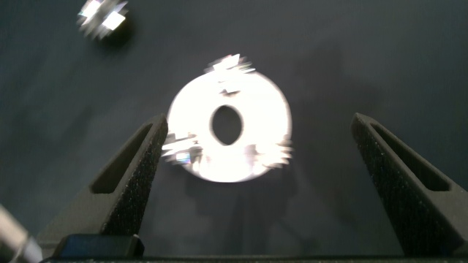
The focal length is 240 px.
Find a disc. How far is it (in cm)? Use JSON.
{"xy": [256, 156], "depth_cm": 27.7}
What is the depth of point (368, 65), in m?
0.290
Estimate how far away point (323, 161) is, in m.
0.284
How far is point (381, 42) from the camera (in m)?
0.292
